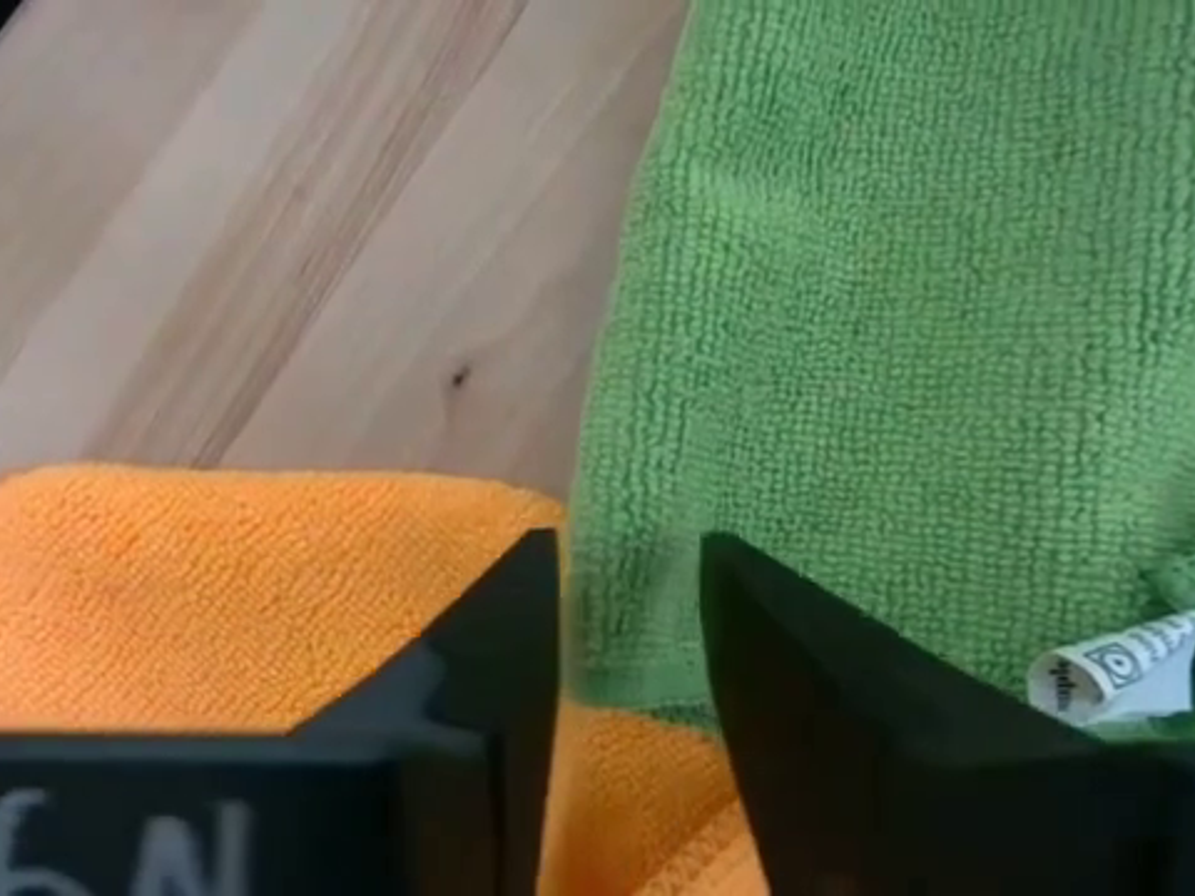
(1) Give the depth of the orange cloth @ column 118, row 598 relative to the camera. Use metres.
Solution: 0.128 metres
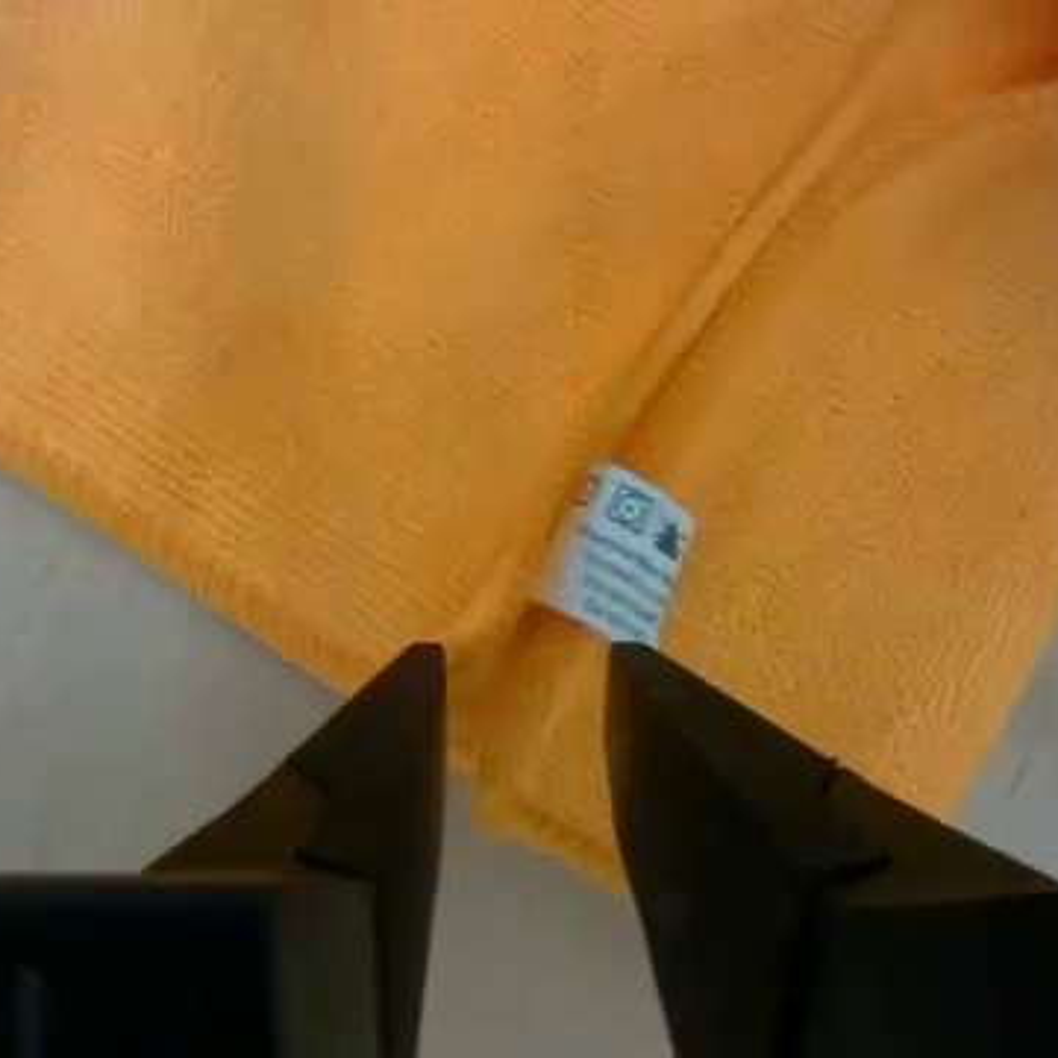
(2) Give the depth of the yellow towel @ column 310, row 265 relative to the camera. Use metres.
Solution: 0.142 metres
